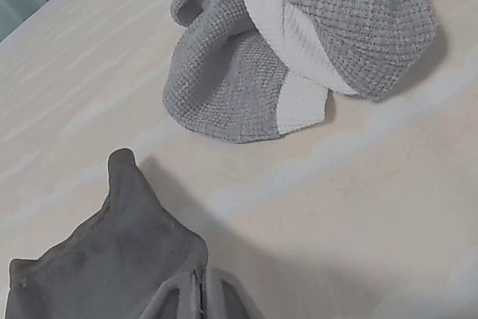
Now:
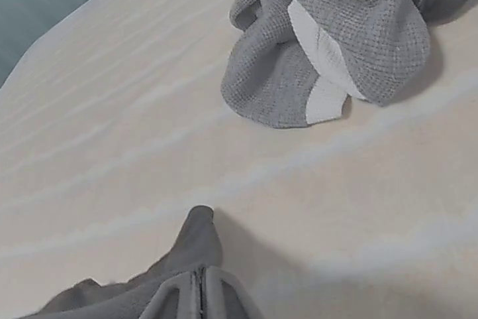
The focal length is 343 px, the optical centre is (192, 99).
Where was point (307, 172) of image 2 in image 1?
[287, 201]
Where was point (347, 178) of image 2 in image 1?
[346, 205]
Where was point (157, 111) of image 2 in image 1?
[93, 133]
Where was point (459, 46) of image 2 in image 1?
[461, 17]
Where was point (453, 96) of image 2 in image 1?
[469, 79]
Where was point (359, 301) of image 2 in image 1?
out of view
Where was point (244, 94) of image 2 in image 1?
[193, 103]
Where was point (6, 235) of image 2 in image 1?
out of view
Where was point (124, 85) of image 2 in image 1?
[58, 104]
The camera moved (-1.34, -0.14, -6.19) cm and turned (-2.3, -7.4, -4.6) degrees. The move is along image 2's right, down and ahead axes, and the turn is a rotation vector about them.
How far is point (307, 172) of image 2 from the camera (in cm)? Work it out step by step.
Same point in image 1: (287, 201)
Lens distortion: small
Corrected for the turn = (287, 201) rotated by (2.3, 7.4, 4.6) degrees = (327, 200)
Disparity in y = 200 - 172 = 28 px
Pixels from centre = 200 - 99 = 101 px
Depth = (focal length * move down - pixels from centre * move ahead) / disparity = (343 * (-0.14) - 101 * (-6.19)) / 28 = (-48.02 - (-625.19)) / 28 = 577.17 / 28 = 20.6 cm
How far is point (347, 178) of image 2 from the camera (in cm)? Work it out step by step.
Same point in image 1: (346, 205)
Lens distortion: too large to triangulate
Depth by eye: about 18.5 cm
